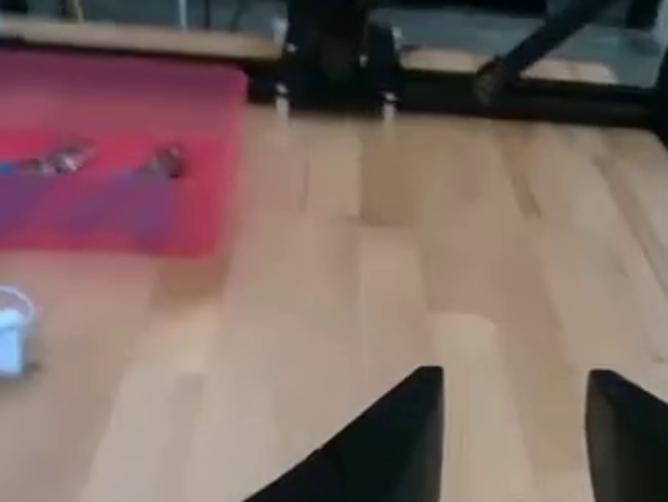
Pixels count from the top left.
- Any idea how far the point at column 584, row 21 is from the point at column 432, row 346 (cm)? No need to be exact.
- Just about 41cm.
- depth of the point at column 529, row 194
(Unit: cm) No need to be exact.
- Roughly 59cm from the viewpoint.
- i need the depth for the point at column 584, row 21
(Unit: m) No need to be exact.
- It's 0.65m away.
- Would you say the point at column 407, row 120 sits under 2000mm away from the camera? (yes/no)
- Yes.
